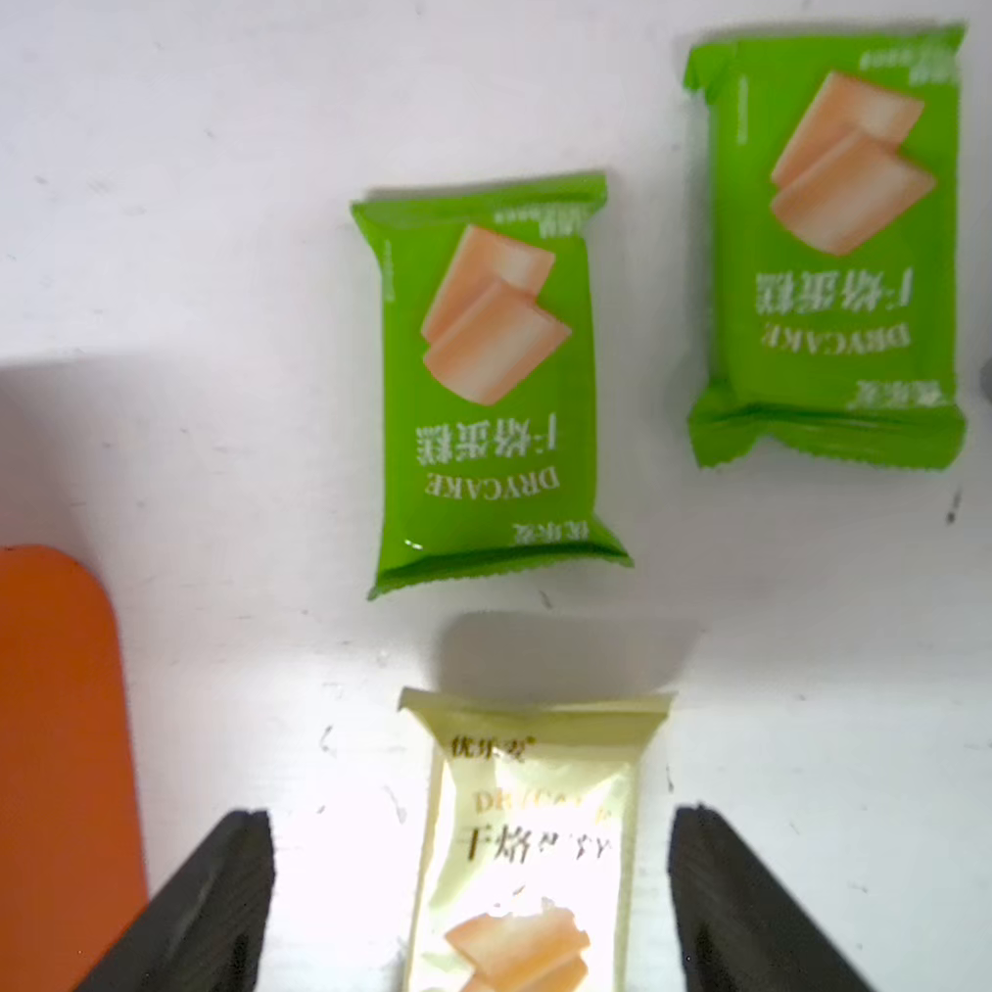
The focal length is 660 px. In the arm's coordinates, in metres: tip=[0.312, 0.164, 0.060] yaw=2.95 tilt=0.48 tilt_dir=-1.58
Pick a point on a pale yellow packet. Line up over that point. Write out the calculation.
Pale yellow packet: pixel (524, 891)
Going straight down, the gripper lands at: (482, 741)
Offset right in the image ≈ 0.008 m
Offset up in the image ≈ -0.028 m
Image right, in the arm's axes = (cos(yaw), sin(yaw)) = (cos(2.95), sin(2.95)) = (-0.982, 0.190)
Image up, in the arm's axes = (-sin(yaw), cos(yaw)) = (-0.190, -0.982)
Move = offset right × image right + offset up × image up = 0.008 × (-0.982, 0.190) + (-0.028) × (-0.190, -0.982) = (-0.003, 0.029) m
Target = tip + move = (0.312, 0.164) + (-0.003, 0.029) = (0.309, 0.193) m
Distance to move = √((-0.003)² + 0.029²) = 0.029 m
Lined up already (within 0.02 m)? 0.029 ≥ 0.02, so no
